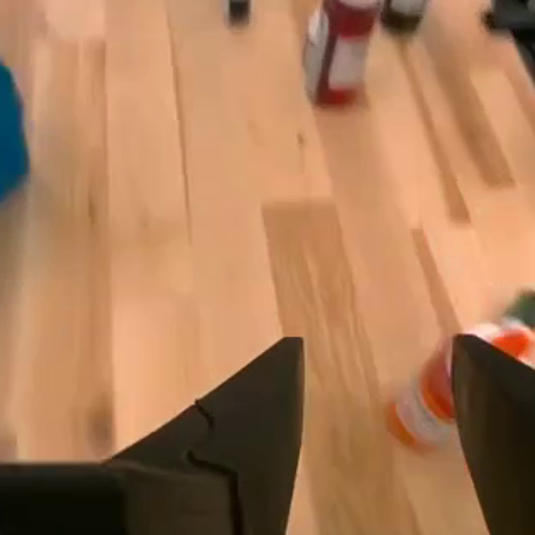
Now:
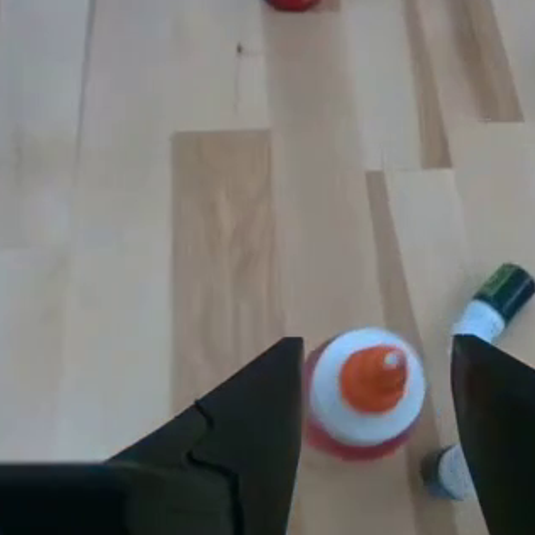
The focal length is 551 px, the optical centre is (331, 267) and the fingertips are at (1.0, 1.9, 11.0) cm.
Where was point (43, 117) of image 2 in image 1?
[158, 196]
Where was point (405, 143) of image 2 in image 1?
[435, 206]
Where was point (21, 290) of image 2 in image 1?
[163, 333]
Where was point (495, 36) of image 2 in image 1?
[486, 125]
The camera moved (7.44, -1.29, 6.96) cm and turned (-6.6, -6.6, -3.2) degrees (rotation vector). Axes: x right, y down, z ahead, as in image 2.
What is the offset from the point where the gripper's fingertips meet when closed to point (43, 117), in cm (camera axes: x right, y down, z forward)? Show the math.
In image 1: (158, 196)
Lens distortion: small
With the camera's turn undone = (158, 196) rotated by (6.6, 6.6, 3.2) degrees = (228, 125)
Disparity in x = 228 - 43 = 185 px
Pixels from centre = 228 - 331 = -103 px
Depth = (focal length * move right - pixels from centre * move ahead) / disparity = (551 * 7.44 - (-103) * 6.96) / 185 = (4099.44 - (-716.88)) / 185 = 4816.32 / 185 = 26.0 cm
Right of the camera ~ -13.7 cm
Down from the camera ~ -7.2 cm
Offset = (right, down, depth) - fingertips = (-13.7, -7.2, 26.0) - (1.0, 1.9, 11.0) = (-14.7, -9.1, 15.0) cm
Between the fingers? no
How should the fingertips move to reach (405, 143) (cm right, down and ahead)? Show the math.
In image 1: (435, 206)
Lens distortion: small
With the camera's turn undone = (435, 206) rotated by (6.6, 6.6, 3.2) degrees = (511, 146)
Disparity in x = 511 - 405 = 106 px
Pixels from centre = 511 - 331 = 180 px
Depth = (focal length * move right - pixels from centre * move ahead) / disparity = (551 * 7.44 - 180 * 6.96) / 106 = (4099.44 - 1252.8) / 106 = 2846.64 / 106 = 26.9 cm
Right of the camera = (x - centre x) * depth / focal length = (405 - 331) * 26.9 / 551 = 3.6 cm
Down from the camera = (y - centre y) * depth / focal length = (143 - 267) * 26.9 / 551 = -6.1 cm
Offset = (right, down, depth) - fingertips = (3.6, -6.1, 26.9) - (1.0, 1.9, 11.0) = (2.6, -8.0, 15.9) cm
Between the fingers? no
